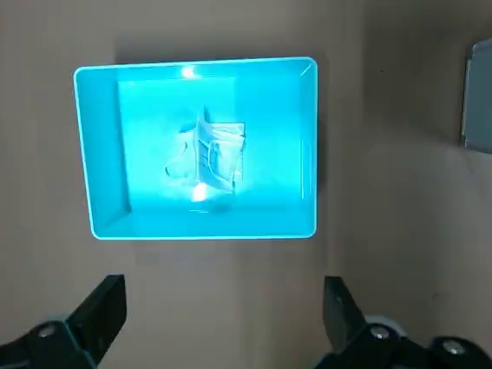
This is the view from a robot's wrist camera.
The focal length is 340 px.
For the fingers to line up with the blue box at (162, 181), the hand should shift 14cm to the left.
